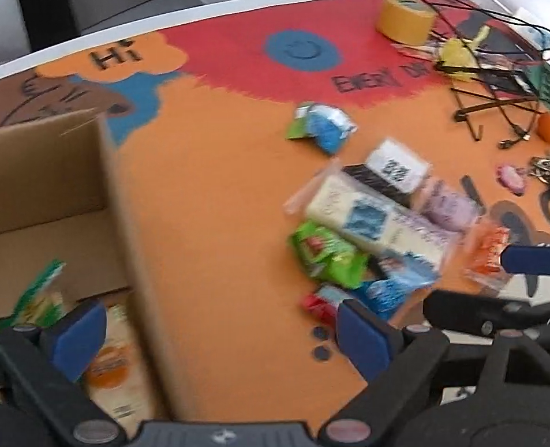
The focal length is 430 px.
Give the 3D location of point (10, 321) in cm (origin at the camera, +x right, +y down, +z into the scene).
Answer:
(-17.2, 6.7, 23.9)

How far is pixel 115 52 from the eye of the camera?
0.441 meters

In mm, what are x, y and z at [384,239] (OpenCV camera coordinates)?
(86, 13, 328)

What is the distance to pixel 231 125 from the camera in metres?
0.403

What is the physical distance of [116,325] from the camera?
0.234m

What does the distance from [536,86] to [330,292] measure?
1.879ft

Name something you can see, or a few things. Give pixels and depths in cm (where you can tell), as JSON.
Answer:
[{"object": "cardboard box", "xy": [137, 234]}, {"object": "orange-label packet", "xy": [113, 367], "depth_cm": 21.8}]

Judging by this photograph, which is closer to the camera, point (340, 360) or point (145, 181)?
point (340, 360)

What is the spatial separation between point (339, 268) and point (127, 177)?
0.190 meters

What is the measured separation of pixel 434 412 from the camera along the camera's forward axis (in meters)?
0.066

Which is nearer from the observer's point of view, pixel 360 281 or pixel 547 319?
pixel 547 319

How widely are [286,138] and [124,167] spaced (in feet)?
0.506

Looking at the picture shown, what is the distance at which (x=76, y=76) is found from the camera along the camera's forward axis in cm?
40.8

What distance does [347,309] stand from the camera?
5.42 inches

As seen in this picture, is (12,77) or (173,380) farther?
(12,77)

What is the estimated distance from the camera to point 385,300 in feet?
0.986

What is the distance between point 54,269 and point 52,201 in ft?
0.195

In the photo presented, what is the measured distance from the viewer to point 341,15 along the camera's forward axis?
581 millimetres
